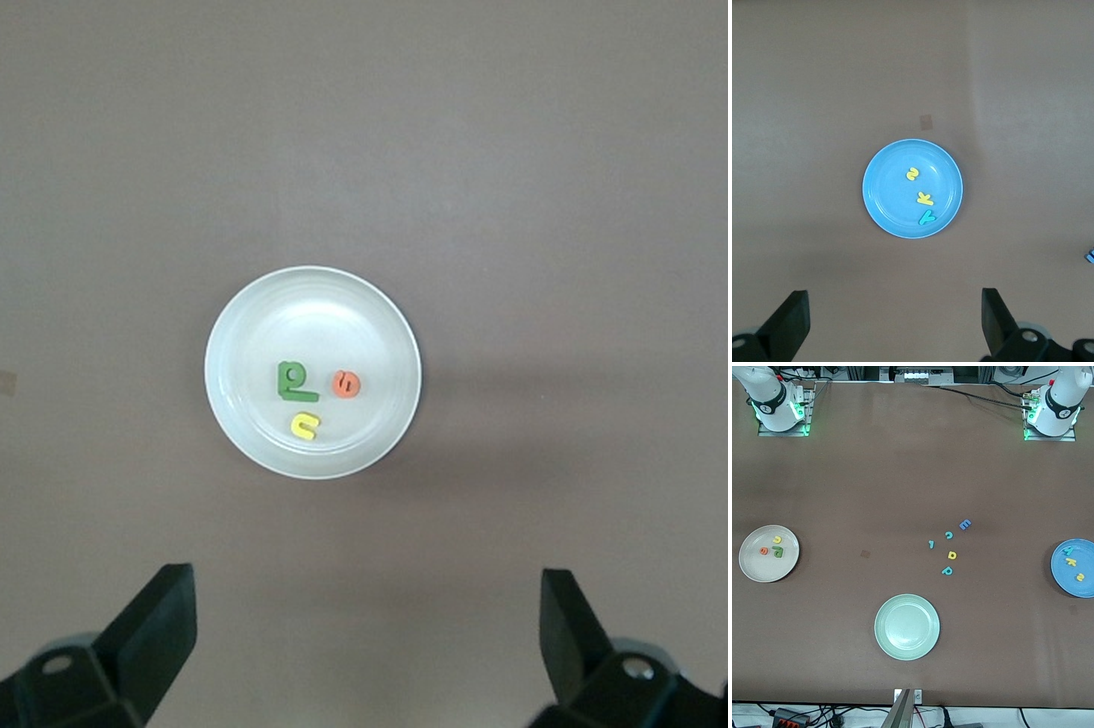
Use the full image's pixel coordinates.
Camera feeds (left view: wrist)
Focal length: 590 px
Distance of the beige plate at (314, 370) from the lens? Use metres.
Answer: 0.558 m
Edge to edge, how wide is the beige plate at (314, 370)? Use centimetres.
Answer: 20.0 cm
